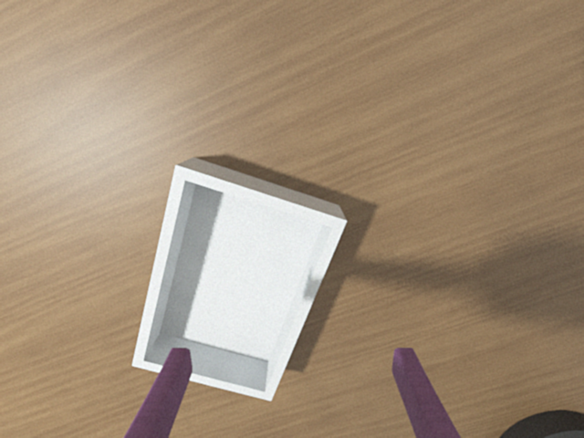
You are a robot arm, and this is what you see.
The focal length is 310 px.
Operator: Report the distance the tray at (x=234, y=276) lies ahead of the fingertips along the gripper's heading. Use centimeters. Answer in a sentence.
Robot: Measured along the approach axis, the fingertips are short of the tray at (x=234, y=276) by 8.4 cm.
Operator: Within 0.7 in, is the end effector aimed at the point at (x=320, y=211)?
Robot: No
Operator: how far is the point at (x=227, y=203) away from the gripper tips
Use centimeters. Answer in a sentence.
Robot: From the end effector fingertips to the point at (x=227, y=203) it is 10.1 cm.
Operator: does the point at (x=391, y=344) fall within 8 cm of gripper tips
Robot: No
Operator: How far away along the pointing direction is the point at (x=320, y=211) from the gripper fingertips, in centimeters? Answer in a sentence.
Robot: The approach depth from the fingertips to the point at (x=320, y=211) is about 6.1 cm.
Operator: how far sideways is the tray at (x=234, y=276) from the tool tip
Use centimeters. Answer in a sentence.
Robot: Measured sideways from the fingers, the position of the tray at (x=234, y=276) is 3.8 cm left.
